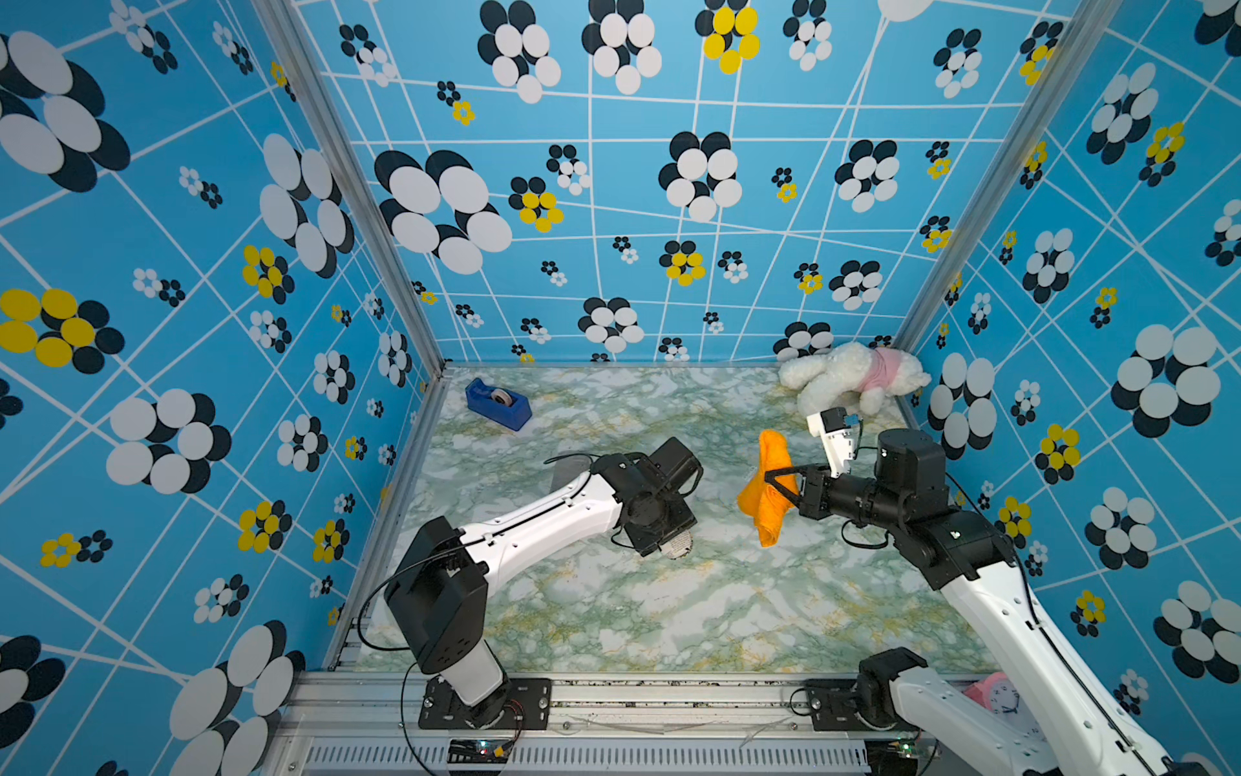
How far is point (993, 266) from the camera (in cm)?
91.8
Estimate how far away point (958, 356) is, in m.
1.016
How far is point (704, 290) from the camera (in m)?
1.115
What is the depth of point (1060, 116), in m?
0.774
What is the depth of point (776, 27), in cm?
74.2
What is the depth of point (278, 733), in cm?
73.8
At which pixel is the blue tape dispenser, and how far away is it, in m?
(512, 410), 1.072 m
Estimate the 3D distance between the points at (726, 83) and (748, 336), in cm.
56.4
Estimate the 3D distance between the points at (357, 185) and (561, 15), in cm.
47.2
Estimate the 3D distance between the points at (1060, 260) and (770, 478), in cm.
61.3
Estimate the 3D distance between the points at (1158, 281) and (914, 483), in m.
0.460
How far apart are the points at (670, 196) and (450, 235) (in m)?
0.462
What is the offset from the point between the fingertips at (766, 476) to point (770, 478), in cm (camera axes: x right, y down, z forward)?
0.2, 0.1, -1.2
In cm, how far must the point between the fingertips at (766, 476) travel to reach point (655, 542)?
19.4
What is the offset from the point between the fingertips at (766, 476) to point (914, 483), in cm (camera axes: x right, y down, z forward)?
11.5, -1.9, -17.8
